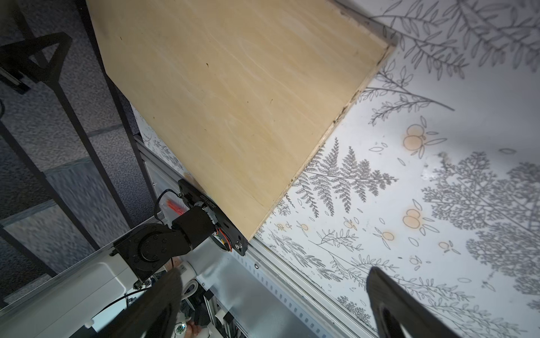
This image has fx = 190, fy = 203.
Which direction and how far sideways to align the fingertips with the pale plywood sheet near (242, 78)? Roughly is fine. left: 0.03 meters
Please report the up or down distance, in the wrist camera image, between the gripper's pointing line and the pale plywood sheet. Roughly is fine. up: 0.08 meters
What forward advance puts the fingertips level with the pale plywood sheet? Roughly is fine. 0.14 meters
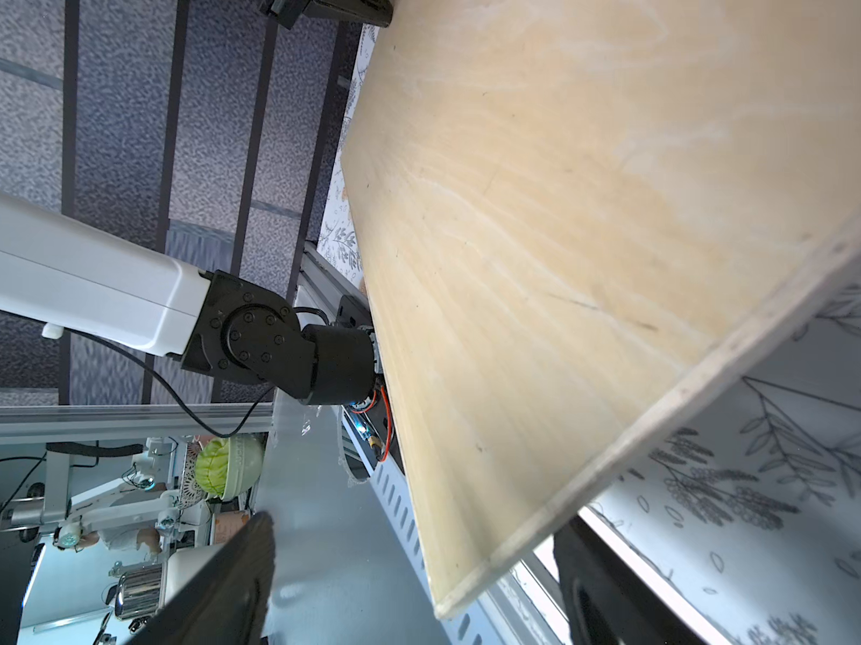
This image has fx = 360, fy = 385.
Which direction and how far sideways to align the fingertips with the pale plywood sheet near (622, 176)? Roughly is fine. right: 0.04 meters
Please report the up or down distance, in the wrist camera image, between the gripper's pointing line and the pale plywood sheet. Roughly is fine. up: 0.08 meters
What forward advance puts the fingertips level with the pale plywood sheet? Roughly is fine. 0.02 meters
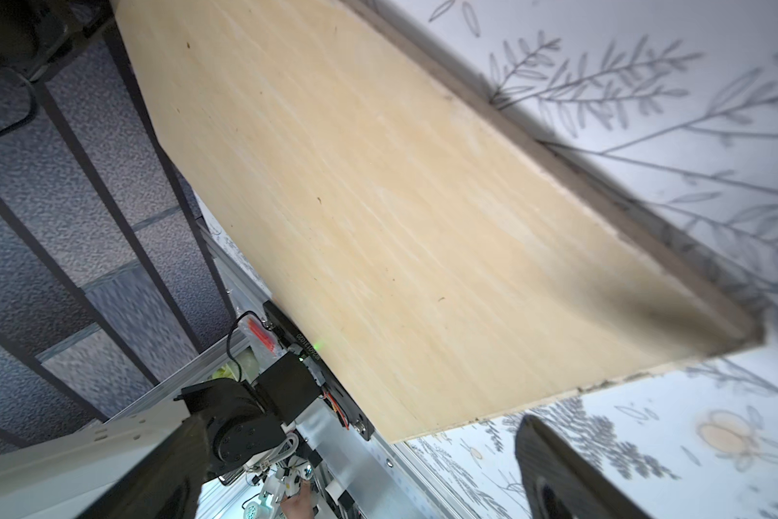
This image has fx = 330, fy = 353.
Which direction and how far sideways to align the fingertips with the board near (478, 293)? Roughly is fine. right: 0.05 meters
Please report the up or down distance, in the wrist camera image, between the gripper's pointing line and the board. Roughly is fine. up: 0.01 meters
What forward advance puts the fingertips level with the board? Roughly is fine. 0.05 meters
